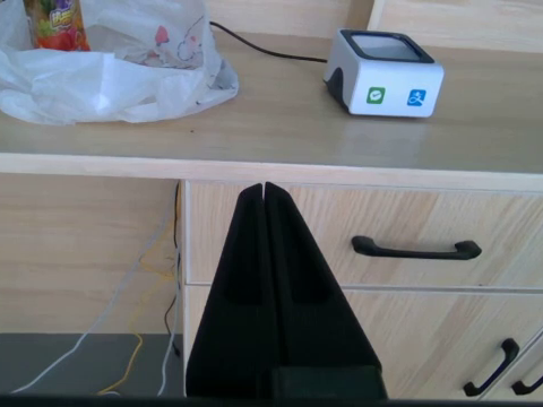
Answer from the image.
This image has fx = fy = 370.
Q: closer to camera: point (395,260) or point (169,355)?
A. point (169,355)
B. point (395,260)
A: B.
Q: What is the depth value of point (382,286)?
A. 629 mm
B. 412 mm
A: B.
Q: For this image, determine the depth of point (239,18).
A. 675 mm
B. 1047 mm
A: A.
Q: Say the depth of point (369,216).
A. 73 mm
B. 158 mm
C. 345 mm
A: C.
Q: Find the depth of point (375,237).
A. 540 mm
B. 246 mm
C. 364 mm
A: C.
